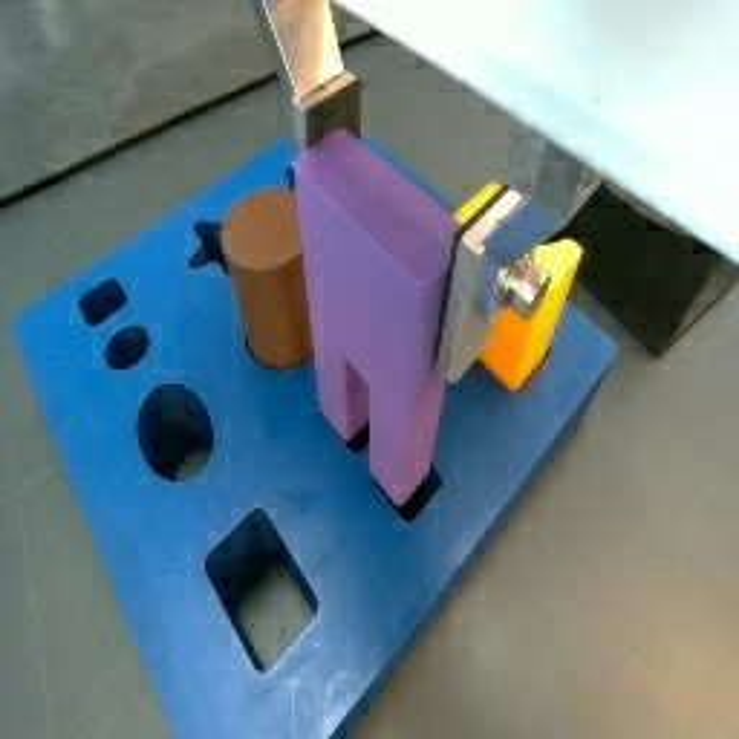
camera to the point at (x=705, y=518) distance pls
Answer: 23.6 cm
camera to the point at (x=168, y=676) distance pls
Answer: 16.3 cm
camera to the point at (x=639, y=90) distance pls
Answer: 6.0 cm
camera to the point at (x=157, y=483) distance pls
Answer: 19.8 cm
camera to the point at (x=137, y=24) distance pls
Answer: 38.9 cm
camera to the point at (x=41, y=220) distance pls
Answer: 35.9 cm
